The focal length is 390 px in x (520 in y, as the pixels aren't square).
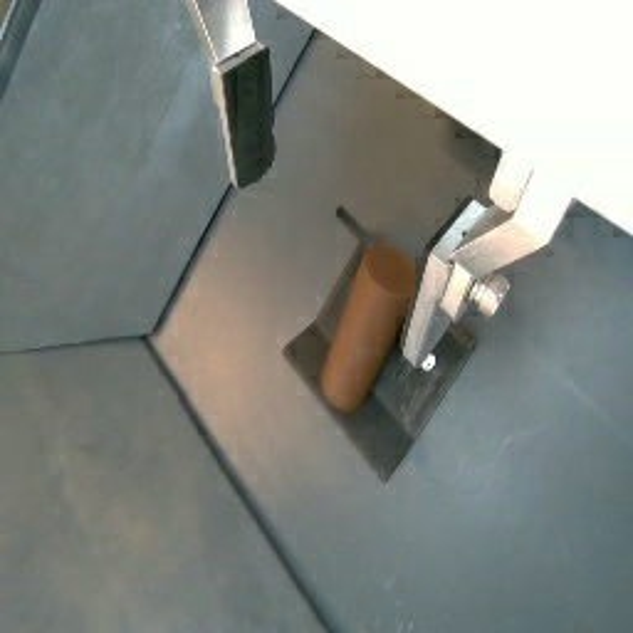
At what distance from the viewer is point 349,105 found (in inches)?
14.59

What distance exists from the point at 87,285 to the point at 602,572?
49.5 centimetres

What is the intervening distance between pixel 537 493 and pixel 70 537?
0.391 m

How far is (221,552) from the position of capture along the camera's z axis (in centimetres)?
35.2

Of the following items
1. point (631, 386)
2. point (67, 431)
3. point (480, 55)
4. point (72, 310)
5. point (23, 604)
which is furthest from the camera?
point (72, 310)

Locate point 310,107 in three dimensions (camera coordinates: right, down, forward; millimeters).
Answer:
(1, -158, 388)

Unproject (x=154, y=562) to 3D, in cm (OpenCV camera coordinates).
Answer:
(-13.8, 16.4, 34.0)

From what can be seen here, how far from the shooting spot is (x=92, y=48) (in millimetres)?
355

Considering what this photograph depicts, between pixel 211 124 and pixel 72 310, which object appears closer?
pixel 211 124

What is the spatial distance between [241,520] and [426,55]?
36.1 centimetres

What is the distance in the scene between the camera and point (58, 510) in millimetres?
350

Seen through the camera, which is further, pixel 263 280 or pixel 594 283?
pixel 263 280

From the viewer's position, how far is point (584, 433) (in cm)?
27.8

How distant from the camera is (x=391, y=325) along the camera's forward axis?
0.263 m

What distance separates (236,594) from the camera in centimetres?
33.7

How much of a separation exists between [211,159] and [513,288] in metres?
0.301

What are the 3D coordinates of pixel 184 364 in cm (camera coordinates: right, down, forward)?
(-13.9, 4.0, 42.9)

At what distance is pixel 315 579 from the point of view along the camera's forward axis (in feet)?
1.156

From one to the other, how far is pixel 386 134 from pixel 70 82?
298 mm

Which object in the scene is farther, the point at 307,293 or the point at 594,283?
the point at 307,293

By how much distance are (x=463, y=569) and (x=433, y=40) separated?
31.8 centimetres

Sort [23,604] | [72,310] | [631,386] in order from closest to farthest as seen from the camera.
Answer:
[631,386], [23,604], [72,310]

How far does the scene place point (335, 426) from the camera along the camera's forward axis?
1.164 feet
